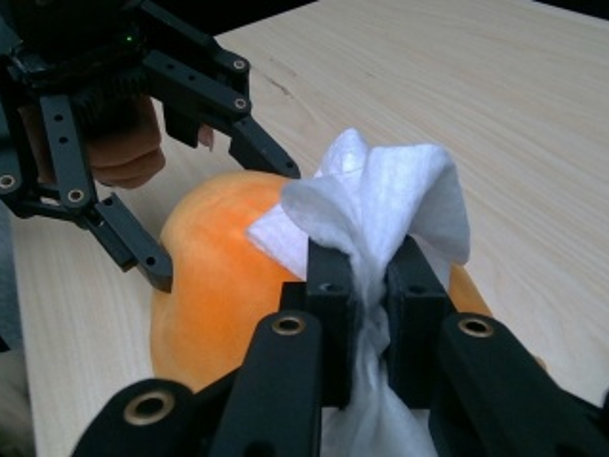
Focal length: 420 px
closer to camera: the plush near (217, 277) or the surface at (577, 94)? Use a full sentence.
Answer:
When the plush near (217, 277) and the surface at (577, 94) are compared by distance to the camera, the closer is the plush near (217, 277).
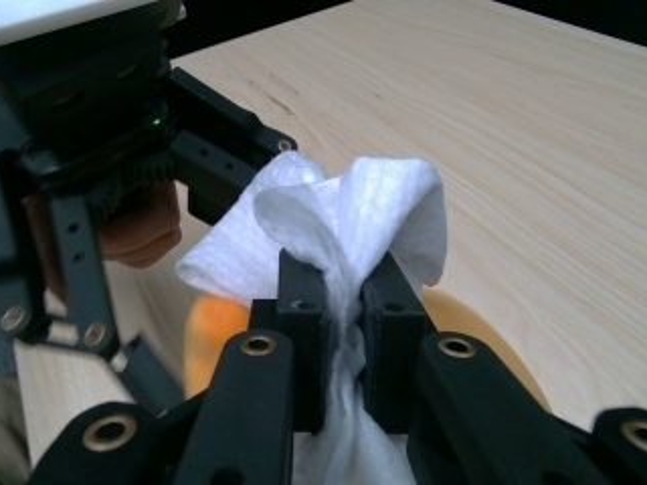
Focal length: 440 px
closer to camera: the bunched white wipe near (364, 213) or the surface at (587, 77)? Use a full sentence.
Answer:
When the bunched white wipe near (364, 213) and the surface at (587, 77) are compared by distance to the camera, the closer is the bunched white wipe near (364, 213).
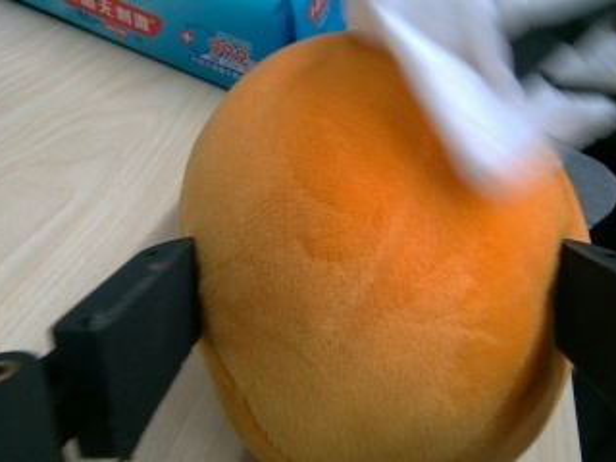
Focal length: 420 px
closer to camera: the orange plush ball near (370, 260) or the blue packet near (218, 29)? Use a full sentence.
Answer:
When the orange plush ball near (370, 260) and the blue packet near (218, 29) are compared by distance to the camera, the closer is the orange plush ball.
